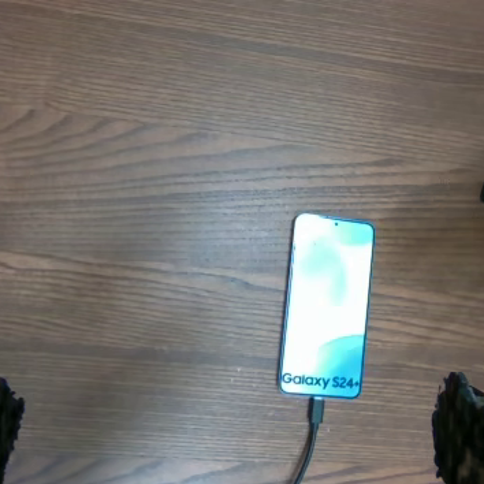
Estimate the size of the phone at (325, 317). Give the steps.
Physical span ≈ 15.9 cm
Opposite edges: (318, 396), (335, 218)
Span in pixels = √((335 - 318)² + (396 - 218)²) = 179 px
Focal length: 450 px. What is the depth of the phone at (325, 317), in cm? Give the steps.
Distance from the camera = focal length · physical span / span in pixels = 450 · 15.9 / 179 = 40.0 cm
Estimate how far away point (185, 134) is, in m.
0.397
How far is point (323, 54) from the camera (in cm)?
42.1
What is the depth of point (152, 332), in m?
0.381
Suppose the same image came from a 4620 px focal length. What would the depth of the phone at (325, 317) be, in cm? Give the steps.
Distance from the camera = focal length · physical span / span in pixels = 4620 · 15.9 / 179 = 410.4 cm
